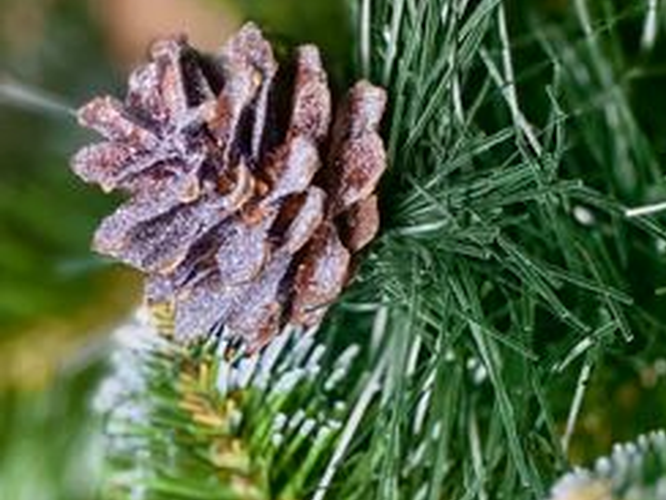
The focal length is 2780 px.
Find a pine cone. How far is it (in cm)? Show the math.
Location: (238, 184)
Edges: (156, 42), (317, 323)
Apparent span = sqrt((317 - 156)**2 + (323 - 42)**2) = 324 px
Actual span ~ 4.7 cm
Depth = focal length * actual span / apparent span = 2780 * 4.7 / 324 = 40.3 cm
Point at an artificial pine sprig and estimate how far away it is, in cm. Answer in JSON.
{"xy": [468, 239], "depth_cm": 40.5}
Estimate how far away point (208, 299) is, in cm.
40.4
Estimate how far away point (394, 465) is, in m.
0.414
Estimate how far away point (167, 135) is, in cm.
40.3
